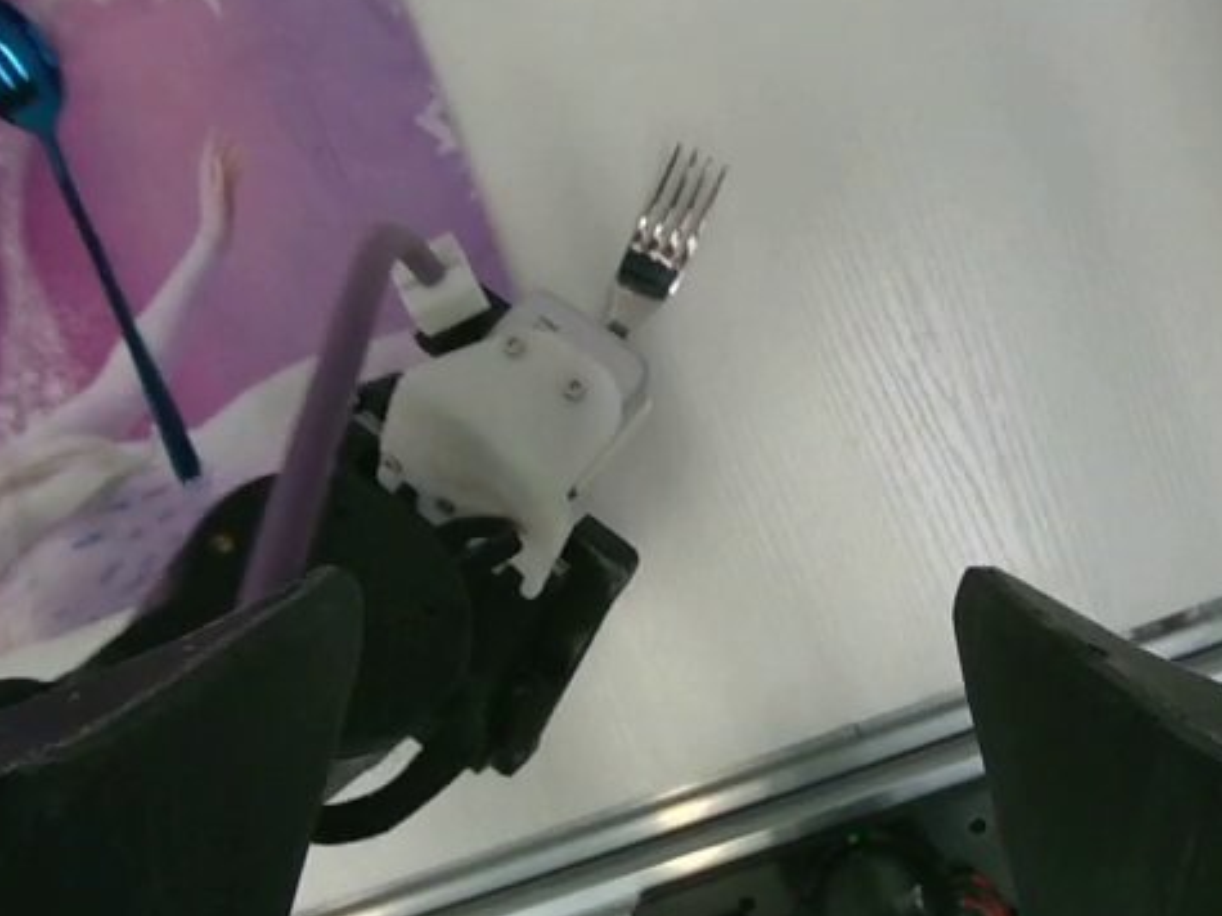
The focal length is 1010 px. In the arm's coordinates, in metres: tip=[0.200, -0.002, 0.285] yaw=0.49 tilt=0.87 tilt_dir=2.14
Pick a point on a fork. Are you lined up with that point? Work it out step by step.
Fork: pixel (667, 230)
Spot straight below the gripper: (714, 487)
Offset right in the image ~ -0.020 m
Offset up in the image ~ 0.103 m
Image right, in the arm's axes = (cos(yaw), sin(yaw)) = (cos(0.49), sin(0.49)) = (0.882, 0.471)
Image up, in the arm's axes = (-sin(yaw), cos(yaw)) = (-0.471, 0.882)
Move = offset right * image right + offset up * image up = -0.020 * (0.882, 0.471) + 0.103 * (-0.471, 0.882) = (-0.066, 0.081) m
Target = tip + move = (0.200, -0.002) + (-0.066, 0.081) = (0.134, 0.079) m
Length of the move = sqrt((-0.066)**2 + 0.081**2) = 0.104 m
Lined up (within 0.02 m)? 0.104 >= 0.02, so no
